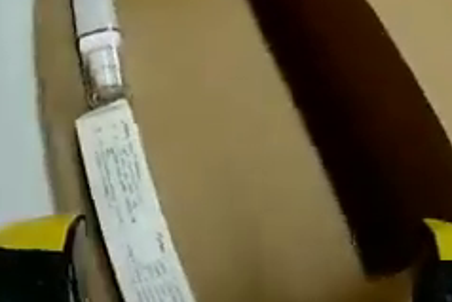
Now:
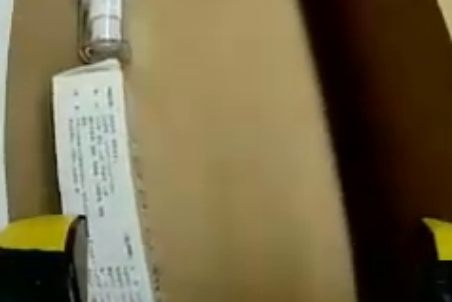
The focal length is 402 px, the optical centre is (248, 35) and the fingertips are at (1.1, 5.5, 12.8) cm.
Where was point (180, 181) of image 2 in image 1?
[189, 190]
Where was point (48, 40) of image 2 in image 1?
[65, 90]
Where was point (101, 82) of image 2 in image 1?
[116, 119]
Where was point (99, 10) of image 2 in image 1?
[99, 62]
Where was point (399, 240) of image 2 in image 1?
[386, 199]
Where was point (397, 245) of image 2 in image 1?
[385, 203]
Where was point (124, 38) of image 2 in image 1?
[124, 82]
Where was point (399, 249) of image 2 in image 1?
[387, 207]
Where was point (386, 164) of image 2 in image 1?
[362, 148]
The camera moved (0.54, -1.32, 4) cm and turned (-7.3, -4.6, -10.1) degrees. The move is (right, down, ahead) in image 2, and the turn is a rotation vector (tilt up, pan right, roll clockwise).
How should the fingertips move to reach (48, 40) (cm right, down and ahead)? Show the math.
In image 1: (65, 90)
Lens distortion: significant, but it mostly cancels in the depth
Corrected for the turn = (65, 90) rotated by (7.3, 4.6, 10.1) degrees = (101, 9)
Parallax in x = 101 - 48 = 53 px
Pixels from centre = 101 - 248 = -147 px
Depth = (focal length * move right - pixels from centre * move ahead) / parallax = (402 * 0.54 - (-147) * 4) / 53 = (217.08 - (-588)) / 53 = 805.08 / 53 = 15.2 cm
Right of the camera: about -8.3 cm
Down from the camera: about 0.2 cm
Offset = (right, down, depth) - fingertips = (-8.3, 0.2, 15.2) - (1.1, 5.5, 12.8) = (-9.4, -5.3, 2.4) cm
Would closing now pinch that exact spot? no
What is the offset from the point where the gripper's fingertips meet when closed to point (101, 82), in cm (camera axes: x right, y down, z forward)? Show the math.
In image 1: (116, 119)
Lens distortion: small
Corrected for the turn = (116, 119) rotated by (7.3, 4.6, 10.1) degrees = (145, 45)
Parallax in x = 145 - 101 = 44 px
Pixels from centre = 145 - 248 = -103 px
Depth = (focal length * move right - pixels from centre * move ahead) / parallax = (402 * 0.54 - (-103) * 4) / 44 = (217.08 - (-412)) / 44 = 629.08 / 44 = 14.3 cm
Right of the camera: about -5.5 cm
Down from the camera: about 1.8 cm
Offset = (right, down, depth) - fingertips = (-5.5, 1.8, 14.3) - (1.1, 5.5, 12.8) = (-6.6, -3.7, 1.5) cm
Would closing now pinch that exact spot? no
